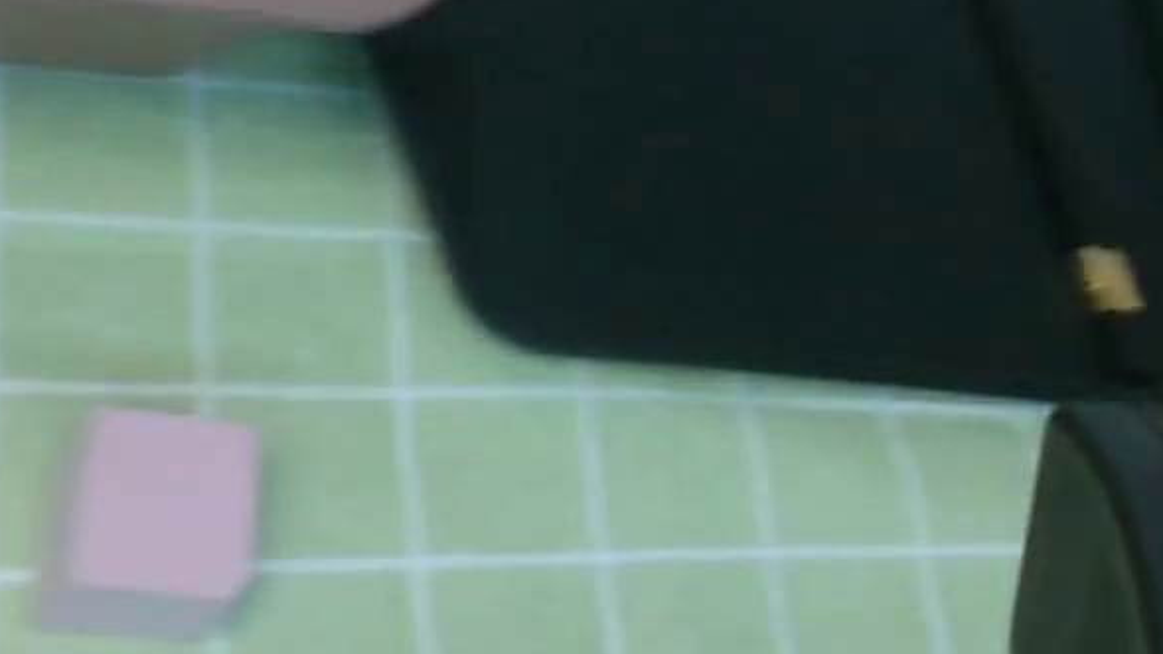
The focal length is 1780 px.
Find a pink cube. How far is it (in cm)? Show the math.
Position in the image: (156, 514)
Opposite edges: (140, 634), (164, 414)
Size in pixels = sqrt((164 - 140)**2 + (634 - 414)**2) = 221 px
Actual size ~ 4.3 cm
Depth = focal length * actual size / size in pixels = 1780 * 4.3 / 221 = 34.6 cm
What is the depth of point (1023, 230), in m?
0.544
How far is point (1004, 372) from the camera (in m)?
0.510
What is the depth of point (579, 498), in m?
0.425
